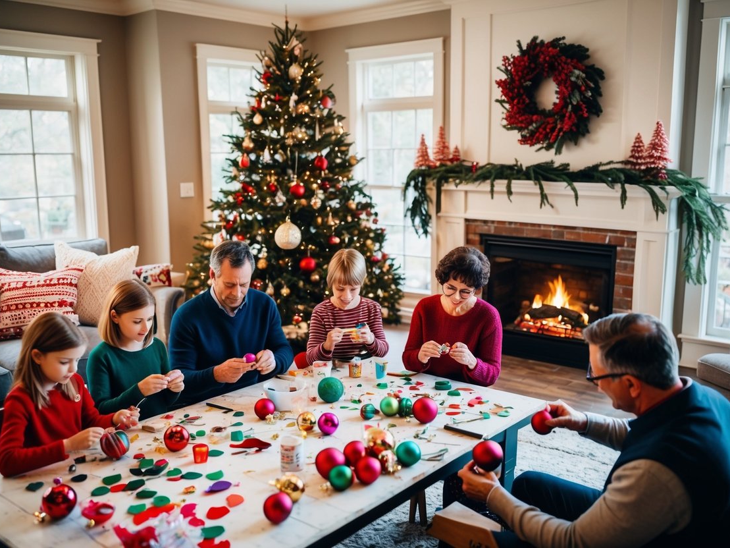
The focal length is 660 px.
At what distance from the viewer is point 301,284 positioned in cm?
468

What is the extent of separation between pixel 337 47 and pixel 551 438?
161 inches

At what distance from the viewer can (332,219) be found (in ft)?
15.8

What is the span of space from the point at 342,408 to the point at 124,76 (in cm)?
432

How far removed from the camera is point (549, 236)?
4.77 m

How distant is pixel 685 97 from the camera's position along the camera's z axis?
434 cm

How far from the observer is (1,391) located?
3.22m

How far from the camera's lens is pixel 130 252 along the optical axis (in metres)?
4.25

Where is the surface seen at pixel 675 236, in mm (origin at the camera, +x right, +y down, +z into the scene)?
(2033, -248, 4357)

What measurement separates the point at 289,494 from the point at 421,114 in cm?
457

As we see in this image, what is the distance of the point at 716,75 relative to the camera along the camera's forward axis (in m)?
4.22

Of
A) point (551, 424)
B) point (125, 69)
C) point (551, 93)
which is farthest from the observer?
point (125, 69)

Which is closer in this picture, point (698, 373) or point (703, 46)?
point (698, 373)

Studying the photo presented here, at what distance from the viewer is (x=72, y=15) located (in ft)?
16.5

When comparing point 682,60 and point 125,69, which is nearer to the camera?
point 682,60

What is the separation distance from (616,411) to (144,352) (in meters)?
2.71

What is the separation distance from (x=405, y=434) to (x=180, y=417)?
716mm

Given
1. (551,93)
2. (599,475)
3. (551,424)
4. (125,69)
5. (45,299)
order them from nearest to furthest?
1. (551,424)
2. (599,475)
3. (45,299)
4. (551,93)
5. (125,69)

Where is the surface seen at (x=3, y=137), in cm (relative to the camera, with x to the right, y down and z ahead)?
(-267, -101, 485)

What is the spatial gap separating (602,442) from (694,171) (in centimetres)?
305

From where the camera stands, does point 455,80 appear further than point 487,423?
Yes

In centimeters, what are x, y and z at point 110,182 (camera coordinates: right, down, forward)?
(-210, -75, 544)

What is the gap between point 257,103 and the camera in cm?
475
